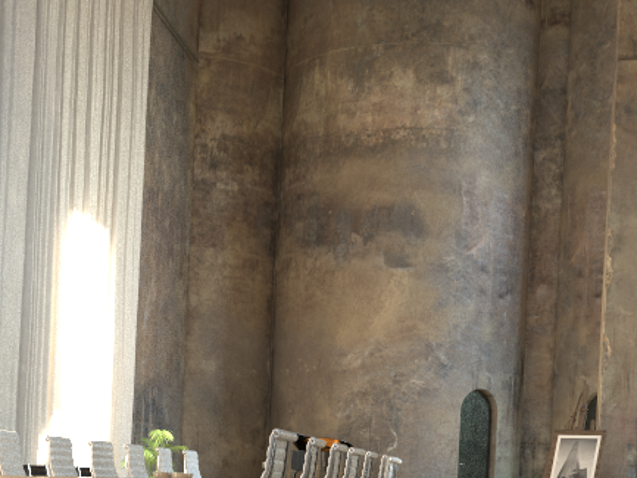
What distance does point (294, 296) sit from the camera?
25.8 meters

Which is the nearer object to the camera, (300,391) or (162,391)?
(162,391)

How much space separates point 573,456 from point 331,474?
9.44 m

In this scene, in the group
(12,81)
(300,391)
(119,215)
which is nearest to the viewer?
(12,81)

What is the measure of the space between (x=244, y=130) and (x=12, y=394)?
11.7 m

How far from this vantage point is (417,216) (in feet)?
81.8

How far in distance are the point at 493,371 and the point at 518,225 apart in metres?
2.91

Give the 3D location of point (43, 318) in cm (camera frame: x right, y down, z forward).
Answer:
(-362, 100, 1695)

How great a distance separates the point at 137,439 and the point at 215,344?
401 centimetres

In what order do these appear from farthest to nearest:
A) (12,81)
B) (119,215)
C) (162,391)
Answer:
1. (162,391)
2. (119,215)
3. (12,81)

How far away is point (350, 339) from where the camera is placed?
2475cm

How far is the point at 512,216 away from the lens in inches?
1017

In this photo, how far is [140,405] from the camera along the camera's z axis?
2216 cm

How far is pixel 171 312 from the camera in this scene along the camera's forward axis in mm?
24248

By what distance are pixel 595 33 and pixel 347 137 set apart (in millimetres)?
4984

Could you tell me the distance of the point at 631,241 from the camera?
58.6ft

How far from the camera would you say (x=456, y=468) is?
2432 centimetres

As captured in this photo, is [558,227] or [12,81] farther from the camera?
[558,227]

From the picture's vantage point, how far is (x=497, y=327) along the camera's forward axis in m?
25.2

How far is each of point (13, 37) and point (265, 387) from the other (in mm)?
11866

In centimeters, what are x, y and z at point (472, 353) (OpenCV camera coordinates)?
(290, 216, 2482)

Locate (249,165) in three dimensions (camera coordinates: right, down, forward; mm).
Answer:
(-1397, -1442, 26596)

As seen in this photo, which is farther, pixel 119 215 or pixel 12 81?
pixel 119 215
